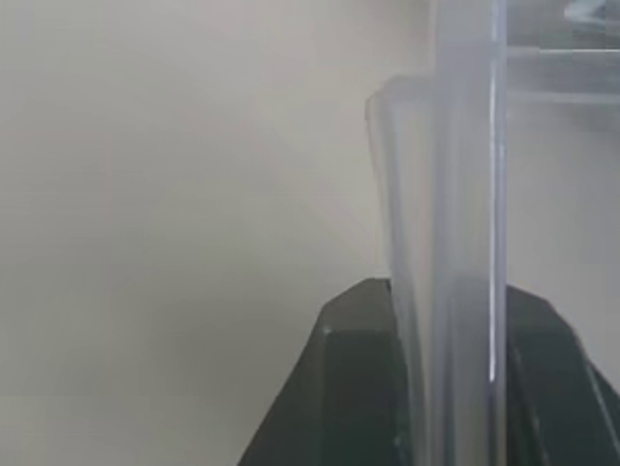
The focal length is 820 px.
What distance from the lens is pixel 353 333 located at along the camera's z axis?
78mm

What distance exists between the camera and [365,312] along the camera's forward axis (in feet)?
0.261

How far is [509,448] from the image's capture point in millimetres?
68

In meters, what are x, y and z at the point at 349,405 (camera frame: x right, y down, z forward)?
(0.003, 0.015, 0.070)

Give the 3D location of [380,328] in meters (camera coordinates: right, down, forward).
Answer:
(0.007, 0.009, 0.077)

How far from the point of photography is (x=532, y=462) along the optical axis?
64mm

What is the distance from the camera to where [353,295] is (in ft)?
0.273

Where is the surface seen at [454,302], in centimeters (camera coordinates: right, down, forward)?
(1.4, 0.7, 8.0)

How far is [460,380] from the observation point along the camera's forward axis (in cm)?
7.4

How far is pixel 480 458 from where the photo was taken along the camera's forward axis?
0.233ft

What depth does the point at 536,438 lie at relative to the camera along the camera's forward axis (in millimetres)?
66

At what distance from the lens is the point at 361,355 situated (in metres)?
0.075
